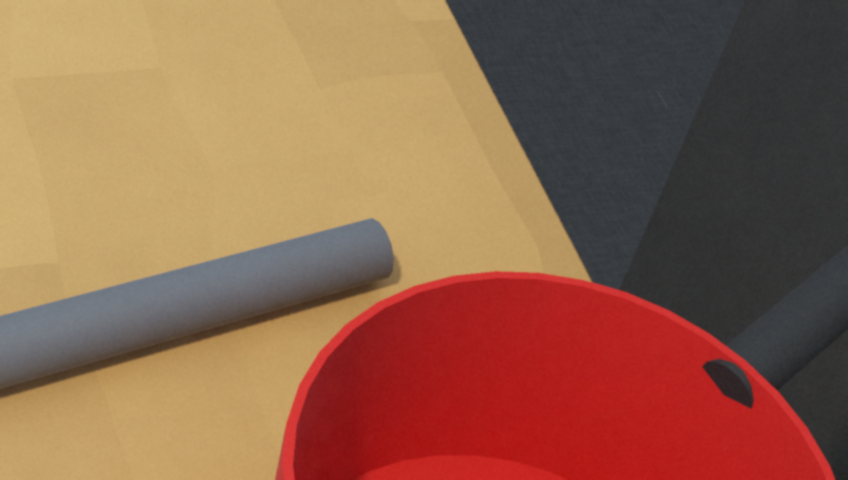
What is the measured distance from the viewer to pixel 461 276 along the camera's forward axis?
523mm

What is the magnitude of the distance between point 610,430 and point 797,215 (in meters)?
0.36

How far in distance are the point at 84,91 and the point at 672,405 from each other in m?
0.29

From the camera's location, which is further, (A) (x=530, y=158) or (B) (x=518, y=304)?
(A) (x=530, y=158)

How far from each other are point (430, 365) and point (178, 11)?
267 mm

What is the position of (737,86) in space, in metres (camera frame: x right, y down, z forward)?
(0.180, -0.088, 0.941)

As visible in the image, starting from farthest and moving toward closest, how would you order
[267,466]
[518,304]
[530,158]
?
[530,158] → [267,466] → [518,304]

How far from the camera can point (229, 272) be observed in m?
0.60

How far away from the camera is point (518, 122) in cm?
200.4

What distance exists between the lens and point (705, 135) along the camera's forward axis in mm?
978

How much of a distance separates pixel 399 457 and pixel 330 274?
79 millimetres

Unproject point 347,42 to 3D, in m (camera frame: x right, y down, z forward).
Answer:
(-0.035, -0.091, 0.751)

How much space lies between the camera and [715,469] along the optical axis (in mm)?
546

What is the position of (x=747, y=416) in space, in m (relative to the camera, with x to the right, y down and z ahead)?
(0.104, 0.057, 0.527)

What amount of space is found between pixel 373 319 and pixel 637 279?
1.921ft

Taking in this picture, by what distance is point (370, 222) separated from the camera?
0.64m

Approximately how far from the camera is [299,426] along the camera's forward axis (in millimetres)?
484

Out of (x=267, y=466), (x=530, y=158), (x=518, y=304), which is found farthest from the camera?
(x=530, y=158)

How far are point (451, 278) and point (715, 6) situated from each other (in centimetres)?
183.0

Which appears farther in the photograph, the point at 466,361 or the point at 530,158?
the point at 530,158

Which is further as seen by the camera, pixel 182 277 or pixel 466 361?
pixel 182 277

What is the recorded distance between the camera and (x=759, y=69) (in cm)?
91.9

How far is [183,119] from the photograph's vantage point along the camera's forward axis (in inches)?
27.18
